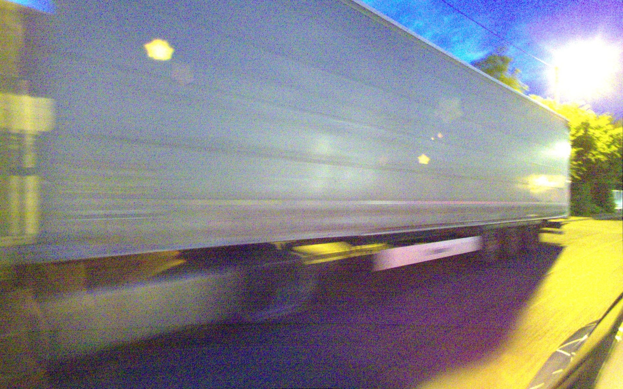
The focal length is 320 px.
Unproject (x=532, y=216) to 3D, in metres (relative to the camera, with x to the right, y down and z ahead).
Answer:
(5.83, 0.64, 8.33)

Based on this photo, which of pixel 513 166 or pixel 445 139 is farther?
pixel 513 166

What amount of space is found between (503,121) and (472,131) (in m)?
1.66

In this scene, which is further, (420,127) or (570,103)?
(570,103)

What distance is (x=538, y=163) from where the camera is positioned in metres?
8.63

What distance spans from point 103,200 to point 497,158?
24.0 ft

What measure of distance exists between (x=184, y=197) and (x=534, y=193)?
9035 millimetres

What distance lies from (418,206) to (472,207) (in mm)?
1800

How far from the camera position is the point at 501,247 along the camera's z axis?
756 cm

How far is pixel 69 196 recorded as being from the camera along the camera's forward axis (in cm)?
236

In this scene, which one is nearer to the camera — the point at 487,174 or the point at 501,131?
the point at 487,174

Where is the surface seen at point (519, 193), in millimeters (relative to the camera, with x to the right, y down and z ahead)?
(5061, 52, 7666)

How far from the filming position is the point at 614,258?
7701 mm

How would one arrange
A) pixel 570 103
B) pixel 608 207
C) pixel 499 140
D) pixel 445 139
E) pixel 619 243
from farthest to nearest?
pixel 608 207 → pixel 570 103 → pixel 619 243 → pixel 499 140 → pixel 445 139

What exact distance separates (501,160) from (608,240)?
7135mm

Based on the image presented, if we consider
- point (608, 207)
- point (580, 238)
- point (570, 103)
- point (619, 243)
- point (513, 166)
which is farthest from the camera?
point (608, 207)

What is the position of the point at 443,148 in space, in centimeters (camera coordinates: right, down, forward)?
(235, -71, 558)

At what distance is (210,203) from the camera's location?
2.99m

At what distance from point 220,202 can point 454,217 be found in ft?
14.8

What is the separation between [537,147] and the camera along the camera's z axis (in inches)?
340

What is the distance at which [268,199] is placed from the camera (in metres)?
3.36

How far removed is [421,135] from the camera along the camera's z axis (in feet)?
17.0

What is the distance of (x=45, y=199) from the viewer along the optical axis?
2.26 meters
